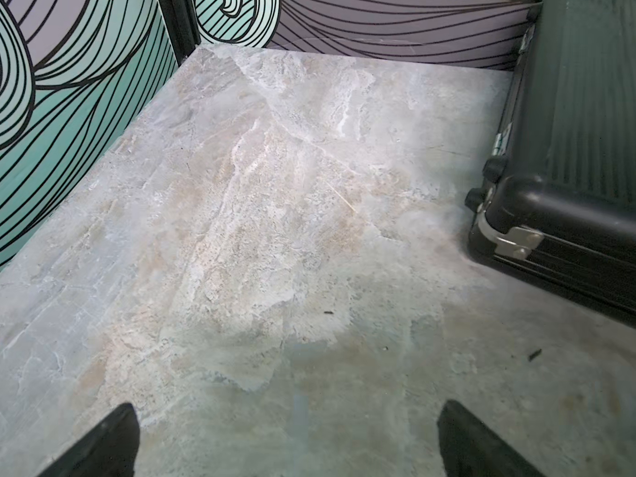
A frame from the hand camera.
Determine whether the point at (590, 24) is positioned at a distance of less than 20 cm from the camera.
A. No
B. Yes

A

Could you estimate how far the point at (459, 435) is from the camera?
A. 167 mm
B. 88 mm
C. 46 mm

B

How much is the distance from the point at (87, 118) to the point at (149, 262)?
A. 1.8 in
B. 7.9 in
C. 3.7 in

B

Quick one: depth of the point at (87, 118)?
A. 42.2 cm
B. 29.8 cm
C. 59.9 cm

B

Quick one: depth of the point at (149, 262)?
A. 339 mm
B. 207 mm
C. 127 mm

B

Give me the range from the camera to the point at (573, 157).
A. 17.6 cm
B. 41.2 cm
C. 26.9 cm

A

